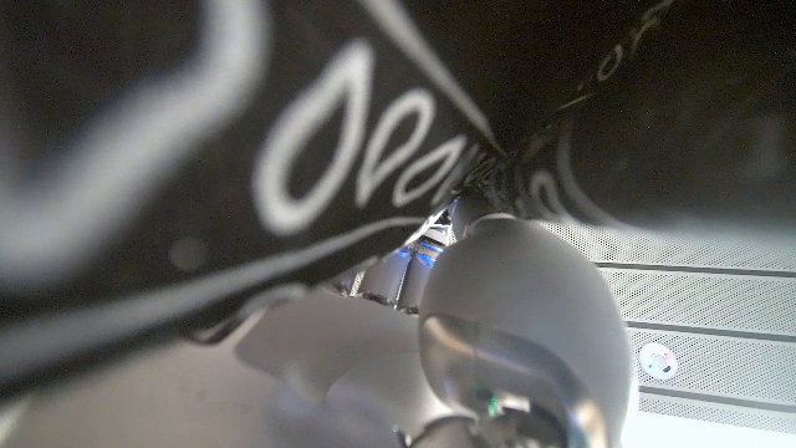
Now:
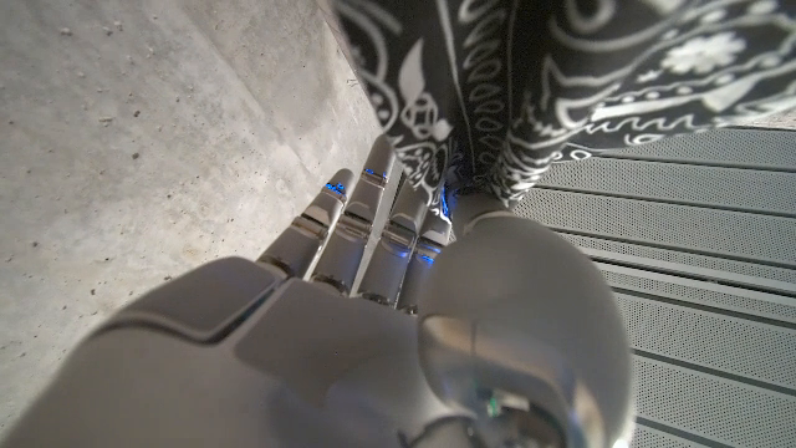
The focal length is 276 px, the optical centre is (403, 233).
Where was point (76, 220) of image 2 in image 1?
out of view
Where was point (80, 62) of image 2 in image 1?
out of view
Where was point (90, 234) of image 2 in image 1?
out of view
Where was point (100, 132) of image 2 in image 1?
out of view
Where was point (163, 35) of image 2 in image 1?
out of view
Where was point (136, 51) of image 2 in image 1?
out of view
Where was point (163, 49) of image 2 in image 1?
out of view
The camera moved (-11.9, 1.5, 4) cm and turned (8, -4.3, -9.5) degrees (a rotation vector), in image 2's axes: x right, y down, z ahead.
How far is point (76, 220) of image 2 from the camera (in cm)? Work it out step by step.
In image 1: out of view, so can't triangulate
Depth: about 35.3 cm
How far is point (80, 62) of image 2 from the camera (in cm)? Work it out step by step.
In image 1: out of view, so can't triangulate
Depth: about 33.3 cm
